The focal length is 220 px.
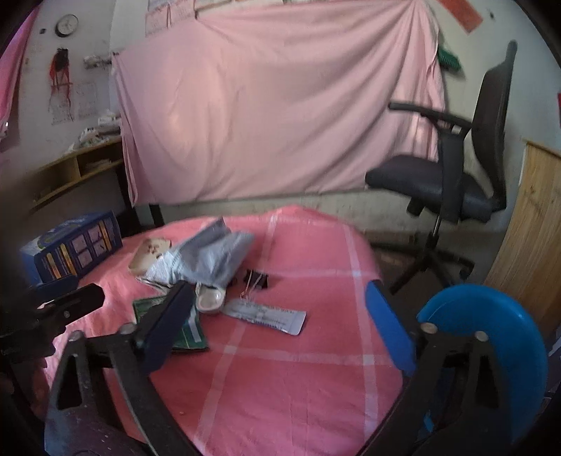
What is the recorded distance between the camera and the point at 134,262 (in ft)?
0.815

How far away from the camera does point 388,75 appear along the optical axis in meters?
0.760

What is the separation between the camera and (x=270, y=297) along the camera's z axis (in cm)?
19.6

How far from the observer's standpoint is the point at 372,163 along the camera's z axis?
986mm

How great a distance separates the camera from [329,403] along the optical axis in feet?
0.327

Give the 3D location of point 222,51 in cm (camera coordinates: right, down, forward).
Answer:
(-29.1, -91.7, 84.4)

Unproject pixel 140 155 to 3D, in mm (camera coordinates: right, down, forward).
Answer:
(-858, -425, 1105)

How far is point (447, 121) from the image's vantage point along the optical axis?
0.322m

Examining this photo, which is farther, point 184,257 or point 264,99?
point 264,99

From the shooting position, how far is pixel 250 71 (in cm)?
88.9

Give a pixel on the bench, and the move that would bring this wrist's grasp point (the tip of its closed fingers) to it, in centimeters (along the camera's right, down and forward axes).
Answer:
(280, 386), offset (0.1, 7.3, -1.4)

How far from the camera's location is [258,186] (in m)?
1.170

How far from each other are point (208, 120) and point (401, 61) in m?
1.068

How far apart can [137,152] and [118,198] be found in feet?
1.603

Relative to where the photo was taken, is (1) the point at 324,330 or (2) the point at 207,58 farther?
(2) the point at 207,58

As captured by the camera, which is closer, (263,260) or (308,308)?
(308,308)

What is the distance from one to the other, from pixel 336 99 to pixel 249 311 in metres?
1.033

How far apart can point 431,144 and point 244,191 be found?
106.4 cm
